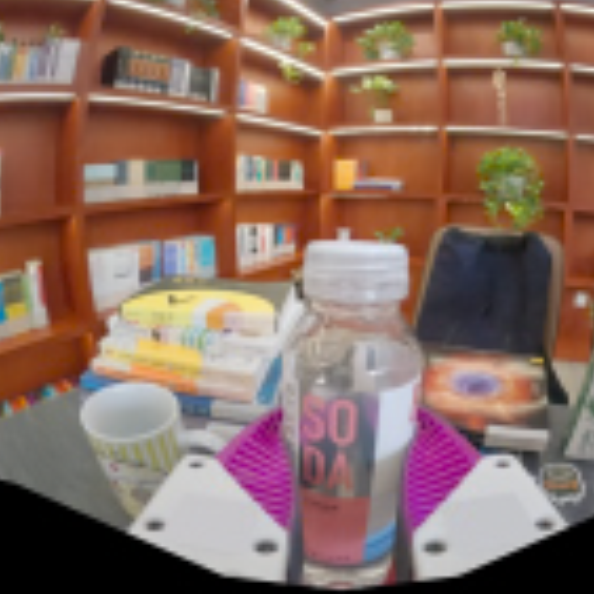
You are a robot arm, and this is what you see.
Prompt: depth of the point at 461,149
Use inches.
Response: 77.3 inches

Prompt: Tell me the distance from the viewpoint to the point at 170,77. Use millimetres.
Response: 1395 millimetres

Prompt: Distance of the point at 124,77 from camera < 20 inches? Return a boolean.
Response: false

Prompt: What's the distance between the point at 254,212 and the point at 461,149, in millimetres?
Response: 1341 millimetres

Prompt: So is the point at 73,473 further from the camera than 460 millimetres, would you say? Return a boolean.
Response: false

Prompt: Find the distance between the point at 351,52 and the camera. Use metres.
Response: 2.137 metres

